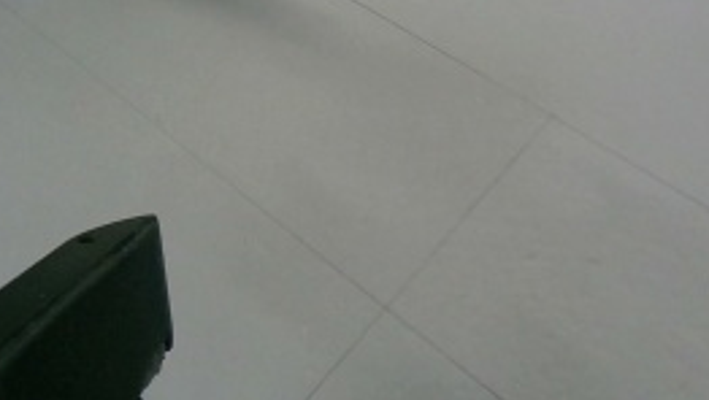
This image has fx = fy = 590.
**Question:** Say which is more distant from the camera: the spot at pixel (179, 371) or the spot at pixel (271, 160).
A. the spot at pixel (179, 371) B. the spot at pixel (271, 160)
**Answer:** B

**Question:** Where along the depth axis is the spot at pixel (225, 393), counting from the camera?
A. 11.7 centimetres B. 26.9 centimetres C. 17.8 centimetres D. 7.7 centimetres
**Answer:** C

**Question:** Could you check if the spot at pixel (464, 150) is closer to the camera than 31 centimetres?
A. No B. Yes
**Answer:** B

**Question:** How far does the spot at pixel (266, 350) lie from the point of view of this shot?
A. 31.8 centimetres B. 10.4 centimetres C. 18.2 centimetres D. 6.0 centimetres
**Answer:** C

